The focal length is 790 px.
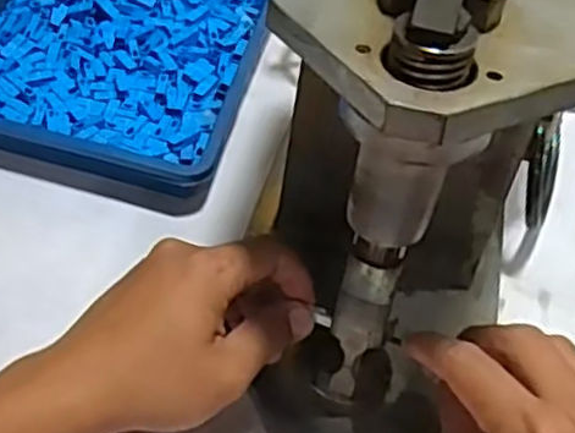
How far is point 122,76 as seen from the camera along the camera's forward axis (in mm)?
606

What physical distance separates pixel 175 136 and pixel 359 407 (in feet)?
0.739

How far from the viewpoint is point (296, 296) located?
42.3 centimetres

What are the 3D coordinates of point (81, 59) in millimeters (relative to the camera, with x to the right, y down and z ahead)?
(-165, -126, 610)

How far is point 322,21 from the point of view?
31.8 cm

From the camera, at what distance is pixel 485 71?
1.006 feet

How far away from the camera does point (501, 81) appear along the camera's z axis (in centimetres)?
30.3

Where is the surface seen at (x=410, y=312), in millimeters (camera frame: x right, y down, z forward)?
(69, 54, 492)

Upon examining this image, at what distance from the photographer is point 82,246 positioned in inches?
19.90

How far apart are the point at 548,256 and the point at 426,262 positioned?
0.362ft

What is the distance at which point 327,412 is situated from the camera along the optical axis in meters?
0.440

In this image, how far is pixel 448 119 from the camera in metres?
0.290

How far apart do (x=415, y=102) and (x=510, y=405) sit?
13.7 cm

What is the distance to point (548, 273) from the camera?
0.546 meters

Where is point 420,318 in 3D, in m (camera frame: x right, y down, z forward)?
(0.074, 0.057, 0.492)

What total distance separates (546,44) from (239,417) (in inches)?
9.75
